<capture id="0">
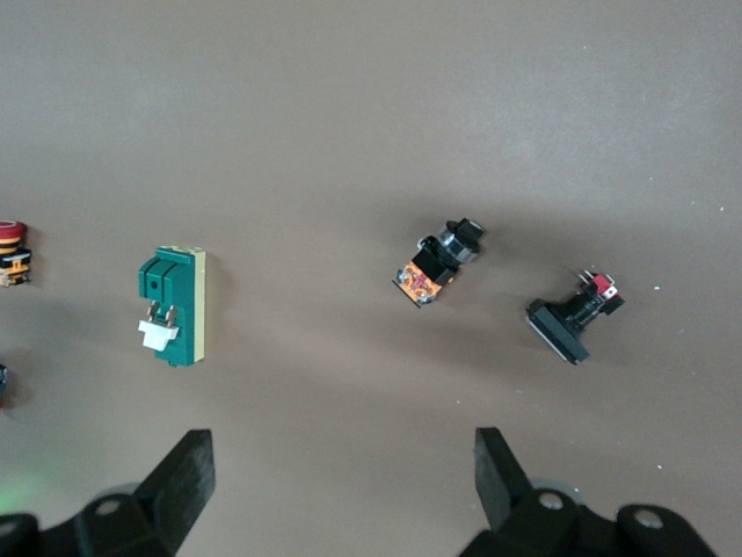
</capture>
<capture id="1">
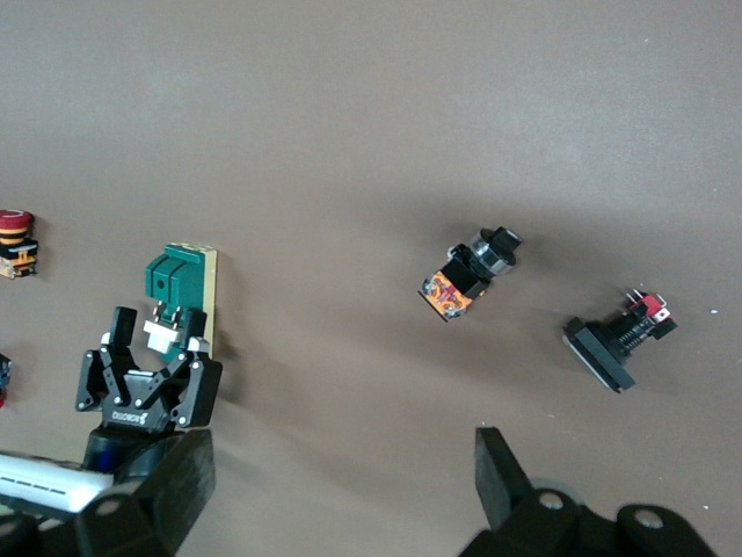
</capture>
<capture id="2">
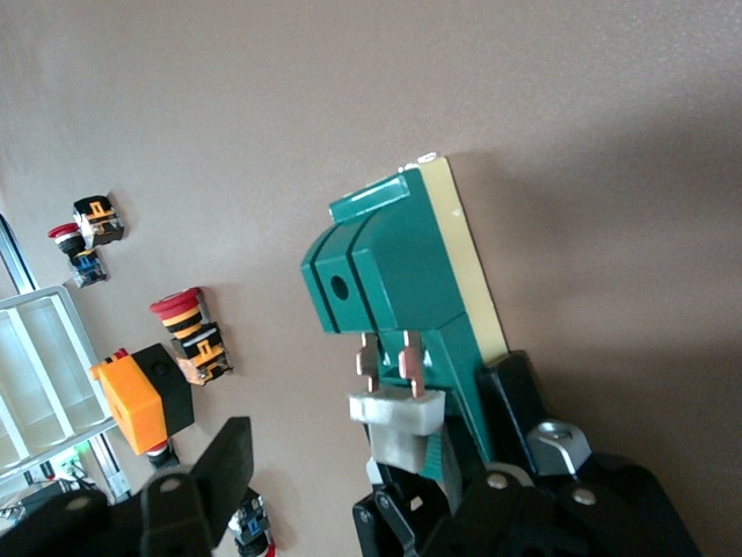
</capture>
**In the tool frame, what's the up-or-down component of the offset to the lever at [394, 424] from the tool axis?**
Up by 14 mm.

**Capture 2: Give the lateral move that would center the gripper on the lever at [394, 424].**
Right by 17 mm.

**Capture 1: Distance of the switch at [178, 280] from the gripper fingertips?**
292 mm.

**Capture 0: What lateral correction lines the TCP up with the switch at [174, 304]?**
Left by 181 mm.

